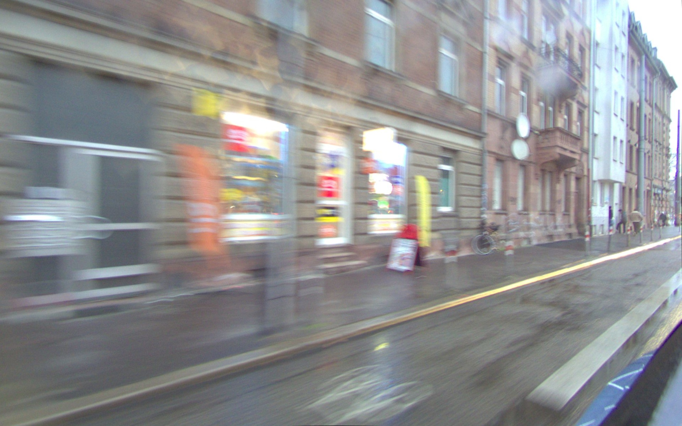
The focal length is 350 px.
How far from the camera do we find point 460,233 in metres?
11.5

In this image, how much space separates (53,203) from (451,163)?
10.3m

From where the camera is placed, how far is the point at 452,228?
11.3 metres

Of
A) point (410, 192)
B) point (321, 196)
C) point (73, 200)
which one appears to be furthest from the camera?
point (410, 192)

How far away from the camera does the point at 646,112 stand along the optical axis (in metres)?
26.3

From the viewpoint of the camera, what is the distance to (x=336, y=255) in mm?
8161

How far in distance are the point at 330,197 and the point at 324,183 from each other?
1.14 feet

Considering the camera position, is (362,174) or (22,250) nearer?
(22,250)

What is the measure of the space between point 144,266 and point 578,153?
18.4 meters

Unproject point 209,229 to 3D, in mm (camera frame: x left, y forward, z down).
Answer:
(2058, 5693, 328)

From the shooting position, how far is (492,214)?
13.0 m

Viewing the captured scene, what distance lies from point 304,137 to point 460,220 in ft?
21.3

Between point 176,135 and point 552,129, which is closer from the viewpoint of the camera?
point 176,135

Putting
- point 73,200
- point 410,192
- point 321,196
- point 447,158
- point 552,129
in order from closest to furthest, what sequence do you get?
point 73,200, point 321,196, point 410,192, point 447,158, point 552,129

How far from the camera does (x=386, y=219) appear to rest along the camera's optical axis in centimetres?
962

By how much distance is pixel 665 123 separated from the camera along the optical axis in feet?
122

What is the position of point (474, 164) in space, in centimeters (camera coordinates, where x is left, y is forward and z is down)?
(-466, 1195, -144)

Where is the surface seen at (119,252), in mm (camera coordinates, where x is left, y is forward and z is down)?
(3372, 5471, 650)

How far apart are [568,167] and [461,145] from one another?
1012 cm

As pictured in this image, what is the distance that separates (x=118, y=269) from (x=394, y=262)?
5609mm

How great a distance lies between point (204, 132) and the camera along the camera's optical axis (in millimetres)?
6149

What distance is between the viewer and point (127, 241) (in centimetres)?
558

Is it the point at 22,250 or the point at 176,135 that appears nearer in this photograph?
the point at 22,250
